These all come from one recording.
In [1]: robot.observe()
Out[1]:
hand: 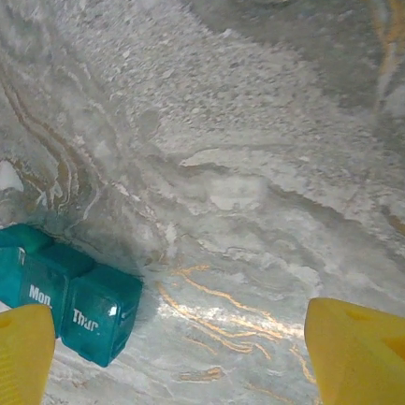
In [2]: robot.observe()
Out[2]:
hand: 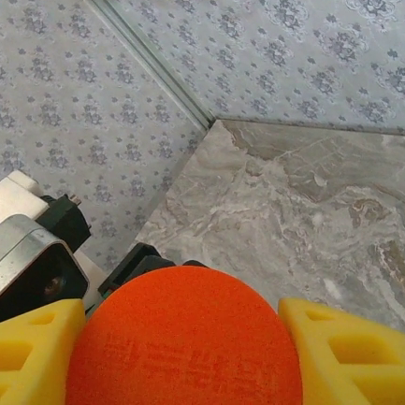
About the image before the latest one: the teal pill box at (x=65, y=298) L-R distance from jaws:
5 centimeters to the left.
